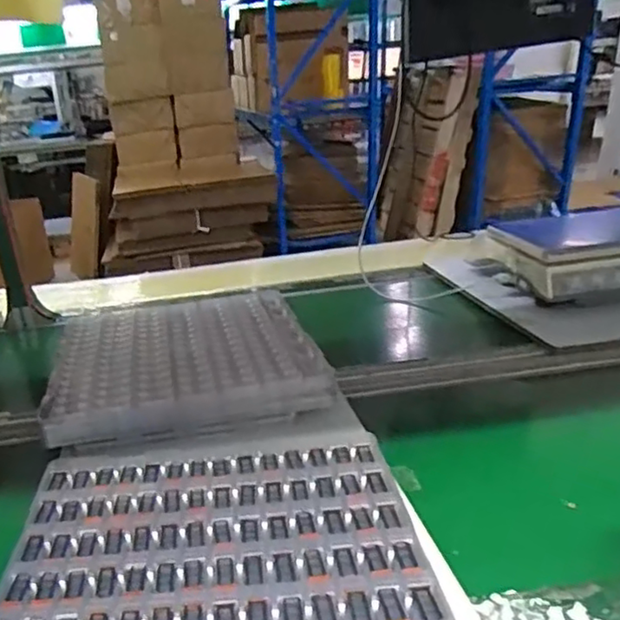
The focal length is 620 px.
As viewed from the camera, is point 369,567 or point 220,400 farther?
point 220,400

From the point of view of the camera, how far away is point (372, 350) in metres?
1.458

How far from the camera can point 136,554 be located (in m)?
0.559

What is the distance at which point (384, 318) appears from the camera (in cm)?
144.5

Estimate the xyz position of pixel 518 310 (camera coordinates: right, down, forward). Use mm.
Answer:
(374, 9, 1214)

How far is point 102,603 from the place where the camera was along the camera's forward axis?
50.1cm

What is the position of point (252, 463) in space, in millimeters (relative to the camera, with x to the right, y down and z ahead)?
(-67, 180, 705)

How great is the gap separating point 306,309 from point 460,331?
331 mm

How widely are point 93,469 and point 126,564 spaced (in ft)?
0.576

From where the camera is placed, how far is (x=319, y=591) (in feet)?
1.694

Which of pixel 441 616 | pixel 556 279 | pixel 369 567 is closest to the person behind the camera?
pixel 441 616

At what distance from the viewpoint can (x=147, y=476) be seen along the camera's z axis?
68.0 centimetres

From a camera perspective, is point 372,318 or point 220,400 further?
point 372,318

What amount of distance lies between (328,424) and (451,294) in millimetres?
574

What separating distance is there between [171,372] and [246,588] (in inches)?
15.09

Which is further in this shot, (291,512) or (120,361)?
(120,361)

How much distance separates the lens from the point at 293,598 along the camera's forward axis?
509 millimetres

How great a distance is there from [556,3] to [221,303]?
0.885m

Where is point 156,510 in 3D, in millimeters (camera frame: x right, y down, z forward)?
(-163, 213, 624)

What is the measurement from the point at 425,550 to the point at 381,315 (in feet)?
2.971

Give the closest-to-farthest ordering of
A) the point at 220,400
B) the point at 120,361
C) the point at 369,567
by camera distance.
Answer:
1. the point at 369,567
2. the point at 220,400
3. the point at 120,361

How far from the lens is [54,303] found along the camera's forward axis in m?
1.451

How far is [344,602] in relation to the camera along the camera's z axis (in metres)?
0.505
